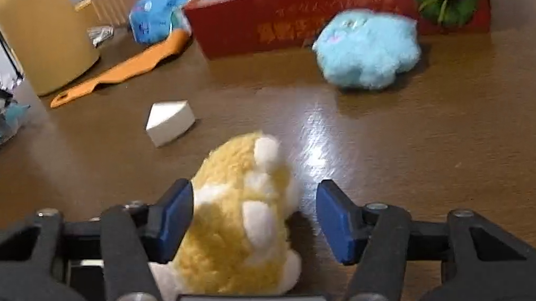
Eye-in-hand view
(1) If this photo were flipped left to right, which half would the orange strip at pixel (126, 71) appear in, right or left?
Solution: right
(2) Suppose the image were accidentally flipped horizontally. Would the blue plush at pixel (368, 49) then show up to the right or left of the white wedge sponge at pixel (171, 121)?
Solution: left
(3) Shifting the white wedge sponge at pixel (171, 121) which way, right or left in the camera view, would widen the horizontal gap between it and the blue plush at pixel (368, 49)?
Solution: left
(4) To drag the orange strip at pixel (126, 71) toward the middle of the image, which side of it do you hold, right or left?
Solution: right
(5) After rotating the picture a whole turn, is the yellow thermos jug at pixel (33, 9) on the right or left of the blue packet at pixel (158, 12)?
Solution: left
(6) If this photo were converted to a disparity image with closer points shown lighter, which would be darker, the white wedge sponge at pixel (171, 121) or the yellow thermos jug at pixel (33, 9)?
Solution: the yellow thermos jug
